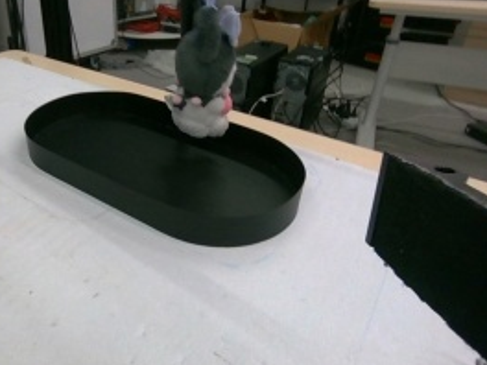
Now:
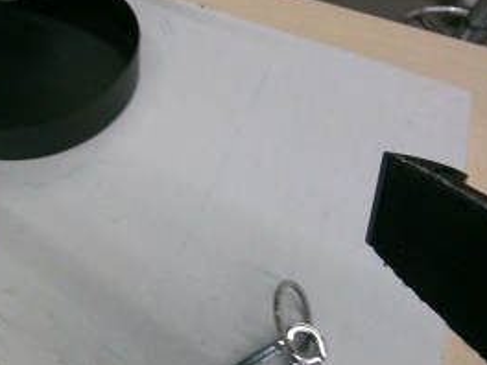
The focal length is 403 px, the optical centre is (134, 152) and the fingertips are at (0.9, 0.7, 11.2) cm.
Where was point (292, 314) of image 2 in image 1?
out of view
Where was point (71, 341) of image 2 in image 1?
out of view
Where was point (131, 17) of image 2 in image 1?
[294, 157]
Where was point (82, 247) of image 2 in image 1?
[280, 315]
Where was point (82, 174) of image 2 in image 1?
[267, 263]
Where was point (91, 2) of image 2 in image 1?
[251, 149]
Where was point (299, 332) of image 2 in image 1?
out of view
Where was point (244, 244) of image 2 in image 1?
[424, 333]
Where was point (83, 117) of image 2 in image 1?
[262, 220]
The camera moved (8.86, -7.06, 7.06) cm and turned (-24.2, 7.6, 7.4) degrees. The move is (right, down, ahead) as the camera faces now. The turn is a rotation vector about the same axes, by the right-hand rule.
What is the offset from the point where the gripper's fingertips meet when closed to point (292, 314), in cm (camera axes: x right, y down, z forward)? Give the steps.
Match in image 1: out of view, so can't triangulate
Depth: about 18.8 cm
Right of the camera = (x - centre x) * depth / focal length = (292 - 134) * 18.8 / 403 = 7.4 cm
Down from the camera = (y - centre y) * depth / focal length = (314 - 152) * 18.8 / 403 = 7.6 cm
Offset = (right, down, depth) - fingertips = (7.4, 7.6, 18.8) - (0.9, 0.7, 11.2) = (6.5, 6.9, 7.6) cm
Is that point where the fingertips would close? no
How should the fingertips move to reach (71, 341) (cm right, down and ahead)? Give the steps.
Match in image 1: out of view, so can't triangulate
Depth: about 18.3 cm
Right of the camera = (x - centre x) * depth / focal length = (71 - 134) * 18.3 / 403 = -2.9 cm
Down from the camera = (y - centre y) * depth / focal length = (341 - 152) * 18.3 / 403 = 8.6 cm
Offset = (right, down, depth) - fingertips = (-2.9, 8.6, 18.3) - (0.9, 0.7, 11.2) = (-3.8, 7.9, 7.1) cm
Is that point where the fingertips would close? no
